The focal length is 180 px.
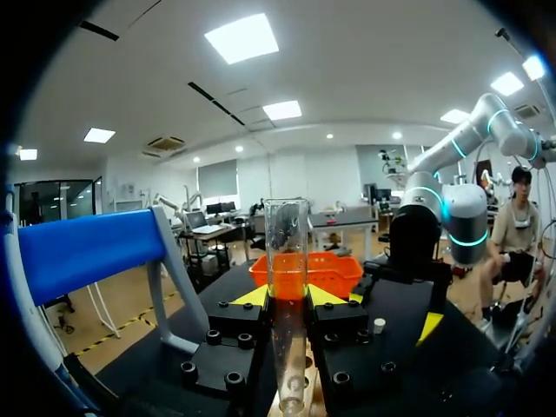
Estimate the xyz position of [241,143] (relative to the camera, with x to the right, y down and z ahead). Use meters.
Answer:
(-1.108, -1.808, 4.167)

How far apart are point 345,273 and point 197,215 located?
2.119 metres

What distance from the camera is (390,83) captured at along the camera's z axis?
184.6 cm

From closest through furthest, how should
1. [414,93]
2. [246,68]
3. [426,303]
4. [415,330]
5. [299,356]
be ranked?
[299,356] < [415,330] < [426,303] < [246,68] < [414,93]

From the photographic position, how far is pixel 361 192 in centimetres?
497.8

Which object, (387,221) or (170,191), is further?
(170,191)

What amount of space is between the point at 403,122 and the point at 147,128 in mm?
5200

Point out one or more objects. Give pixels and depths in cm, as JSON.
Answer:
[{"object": "test tube", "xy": [287, 251], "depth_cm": 8.3}]

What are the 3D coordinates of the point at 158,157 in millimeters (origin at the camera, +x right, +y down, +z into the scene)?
(-3299, -1542, 3709)

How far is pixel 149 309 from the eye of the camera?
1.432 m

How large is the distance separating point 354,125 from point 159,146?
439.3 cm

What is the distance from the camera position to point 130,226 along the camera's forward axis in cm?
16.3

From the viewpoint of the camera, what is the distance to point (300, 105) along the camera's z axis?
2741mm

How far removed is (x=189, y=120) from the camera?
2.584m

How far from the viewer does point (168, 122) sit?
7.809ft

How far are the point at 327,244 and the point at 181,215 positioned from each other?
2728 mm

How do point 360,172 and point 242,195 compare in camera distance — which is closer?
point 360,172

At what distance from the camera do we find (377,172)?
4856 mm
